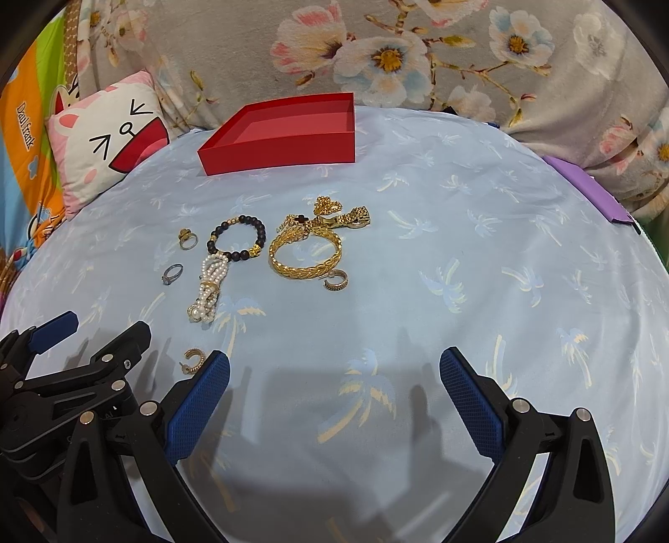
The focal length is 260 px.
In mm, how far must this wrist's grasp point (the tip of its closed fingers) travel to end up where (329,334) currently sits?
30

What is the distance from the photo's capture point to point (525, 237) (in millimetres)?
216

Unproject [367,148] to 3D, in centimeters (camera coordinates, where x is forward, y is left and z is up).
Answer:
(37.1, -5.0, 21.1)

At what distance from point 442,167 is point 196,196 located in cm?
34.8

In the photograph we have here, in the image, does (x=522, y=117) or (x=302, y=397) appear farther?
(x=522, y=117)

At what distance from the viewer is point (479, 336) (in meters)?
0.149

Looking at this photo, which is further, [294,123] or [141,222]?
[294,123]

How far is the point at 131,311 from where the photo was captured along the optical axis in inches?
6.88

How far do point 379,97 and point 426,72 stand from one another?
130mm

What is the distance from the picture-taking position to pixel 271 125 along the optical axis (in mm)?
461

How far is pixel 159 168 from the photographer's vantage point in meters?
0.429

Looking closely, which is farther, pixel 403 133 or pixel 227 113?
pixel 227 113

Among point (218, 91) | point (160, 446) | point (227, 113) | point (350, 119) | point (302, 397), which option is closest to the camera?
point (160, 446)

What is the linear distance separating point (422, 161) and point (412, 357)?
0.305 meters

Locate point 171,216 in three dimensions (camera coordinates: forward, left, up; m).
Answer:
(0.274, 0.210, 0.081)

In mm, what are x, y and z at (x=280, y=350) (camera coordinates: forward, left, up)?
(152, 34, -43)

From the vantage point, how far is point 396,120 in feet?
1.402

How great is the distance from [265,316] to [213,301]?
0.042m

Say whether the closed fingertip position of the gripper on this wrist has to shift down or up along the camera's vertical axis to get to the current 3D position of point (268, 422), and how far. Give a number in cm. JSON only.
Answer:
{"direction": "down", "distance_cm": 4.1}

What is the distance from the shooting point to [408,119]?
433 mm

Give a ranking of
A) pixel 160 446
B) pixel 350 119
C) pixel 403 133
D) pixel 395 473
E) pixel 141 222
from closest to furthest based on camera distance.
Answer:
1. pixel 160 446
2. pixel 395 473
3. pixel 141 222
4. pixel 403 133
5. pixel 350 119

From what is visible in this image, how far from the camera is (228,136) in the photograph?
40.7cm

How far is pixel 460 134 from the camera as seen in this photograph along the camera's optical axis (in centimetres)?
39.2

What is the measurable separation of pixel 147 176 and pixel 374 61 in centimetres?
55.1

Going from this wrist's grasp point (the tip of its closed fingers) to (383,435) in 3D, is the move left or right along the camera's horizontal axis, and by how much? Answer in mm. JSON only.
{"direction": "right", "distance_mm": 23}

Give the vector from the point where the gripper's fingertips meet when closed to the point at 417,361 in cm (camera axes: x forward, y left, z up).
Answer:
(1.3, -4.7, -1.1)

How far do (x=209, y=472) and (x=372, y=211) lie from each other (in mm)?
255
